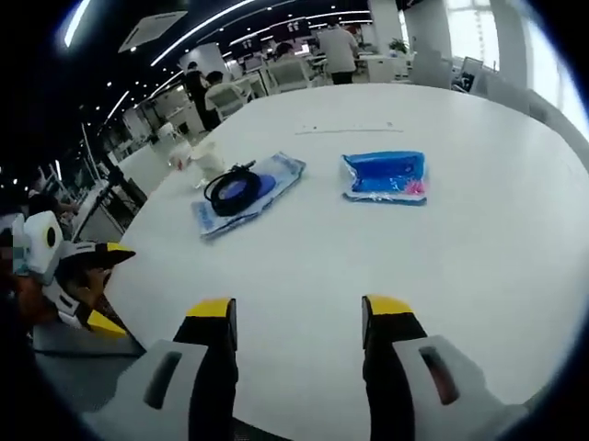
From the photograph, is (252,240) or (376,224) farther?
(252,240)

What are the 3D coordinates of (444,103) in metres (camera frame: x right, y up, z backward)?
(0.549, 0.430, -0.475)

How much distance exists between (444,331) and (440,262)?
8.2cm

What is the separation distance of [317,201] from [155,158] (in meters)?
2.039

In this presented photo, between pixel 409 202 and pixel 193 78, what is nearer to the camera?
pixel 409 202

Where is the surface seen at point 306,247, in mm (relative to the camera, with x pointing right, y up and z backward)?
(12, -38, -243)

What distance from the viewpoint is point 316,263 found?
0.738 feet

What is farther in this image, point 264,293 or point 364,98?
point 364,98

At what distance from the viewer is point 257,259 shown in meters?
0.250

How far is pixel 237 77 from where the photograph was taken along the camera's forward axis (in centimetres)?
299.1

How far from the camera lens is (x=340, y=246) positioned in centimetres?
23.1

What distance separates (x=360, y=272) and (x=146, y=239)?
45.7cm

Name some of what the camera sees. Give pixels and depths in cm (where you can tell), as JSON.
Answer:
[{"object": "small blue packet", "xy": [385, 175], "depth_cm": 27.4}, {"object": "larger pale blue pouch", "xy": [279, 178], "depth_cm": 34.3}, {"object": "black coiled cable", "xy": [233, 189]}]

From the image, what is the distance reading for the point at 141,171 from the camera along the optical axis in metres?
1.425

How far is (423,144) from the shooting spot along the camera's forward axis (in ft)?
1.077

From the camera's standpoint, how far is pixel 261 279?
8.98 inches

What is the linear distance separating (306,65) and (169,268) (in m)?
2.432

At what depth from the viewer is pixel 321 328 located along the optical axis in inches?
6.76
